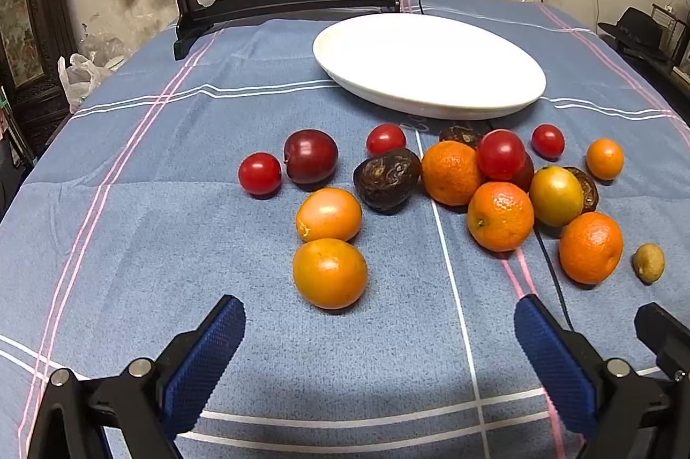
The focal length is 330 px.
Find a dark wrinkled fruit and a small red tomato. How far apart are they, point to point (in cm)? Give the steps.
Dark wrinkled fruit: at (384, 180), depth ≈ 20.6 cm
Small red tomato: at (260, 175), depth ≈ 21.3 cm
Offset across the image ≈ 8.5 cm
Depth offset = 21.3 - 20.6 = 0.7 cm
Total distance = √(offset across the image² + depth offset²) = √(8.5² + 0.7²) = 8.5 cm
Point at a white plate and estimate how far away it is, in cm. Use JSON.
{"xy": [426, 66], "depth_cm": 35.7}
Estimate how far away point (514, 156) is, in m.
0.181
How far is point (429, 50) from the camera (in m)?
0.388
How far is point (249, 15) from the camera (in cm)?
44.1
